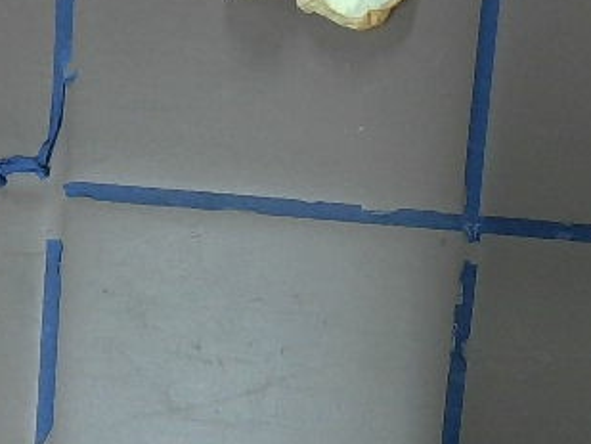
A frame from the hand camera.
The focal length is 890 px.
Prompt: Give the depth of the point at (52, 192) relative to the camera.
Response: 52.3 cm

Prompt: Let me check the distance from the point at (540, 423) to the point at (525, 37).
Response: 21.9 cm

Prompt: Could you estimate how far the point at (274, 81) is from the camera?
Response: 51.0 cm

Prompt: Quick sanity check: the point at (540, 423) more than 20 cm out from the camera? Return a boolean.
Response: true

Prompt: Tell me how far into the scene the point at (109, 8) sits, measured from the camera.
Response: 51.7 cm

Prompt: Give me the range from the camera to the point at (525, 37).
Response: 49.7 cm

